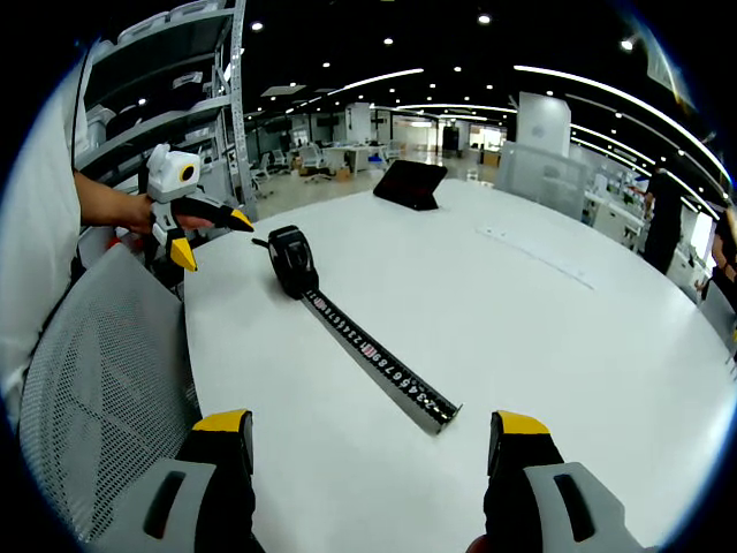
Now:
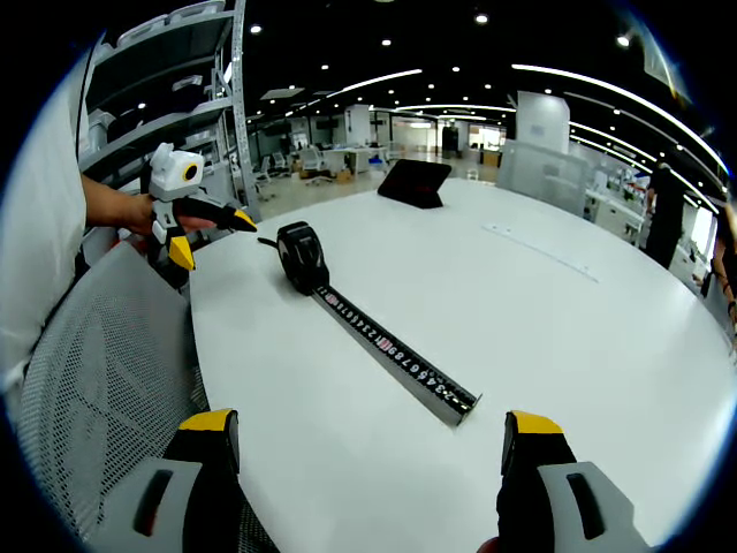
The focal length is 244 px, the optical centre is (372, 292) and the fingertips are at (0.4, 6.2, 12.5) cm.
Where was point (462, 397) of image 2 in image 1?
[442, 406]
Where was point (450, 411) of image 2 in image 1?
[430, 420]
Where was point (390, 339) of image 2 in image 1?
[375, 345]
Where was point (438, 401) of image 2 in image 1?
[418, 410]
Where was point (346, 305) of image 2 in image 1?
[333, 310]
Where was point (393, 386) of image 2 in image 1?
[377, 393]
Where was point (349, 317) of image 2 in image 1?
[336, 322]
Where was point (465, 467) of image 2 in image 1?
[445, 474]
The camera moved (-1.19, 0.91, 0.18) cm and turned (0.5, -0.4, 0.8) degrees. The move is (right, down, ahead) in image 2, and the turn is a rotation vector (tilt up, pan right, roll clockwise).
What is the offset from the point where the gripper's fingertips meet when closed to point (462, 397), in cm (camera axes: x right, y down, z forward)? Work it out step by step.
Match in image 1: (442, 406)
Lens distortion: too large to triangulate
Depth ≈ 17.1 cm
Right of the camera ≈ 7.1 cm
Down from the camera ≈ 8.3 cm
From the fingertips = (right, down, depth) - fingertips = (7.1, 8.3, 17.1) - (0.4, 6.2, 12.5) = (6.7, 2.1, 4.6) cm
Between the fingers? no
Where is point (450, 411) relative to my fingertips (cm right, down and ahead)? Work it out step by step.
Match in image 1: (430, 420)
Lens distortion: too large to triangulate
Depth ≈ 16.6 cm
Right of the camera ≈ 6.1 cm
Down from the camera ≈ 9.3 cm
From the fingertips = (right, down, depth) - fingertips = (6.1, 9.3, 16.6) - (0.4, 6.2, 12.5) = (5.7, 3.1, 4.1) cm
Between the fingers? no
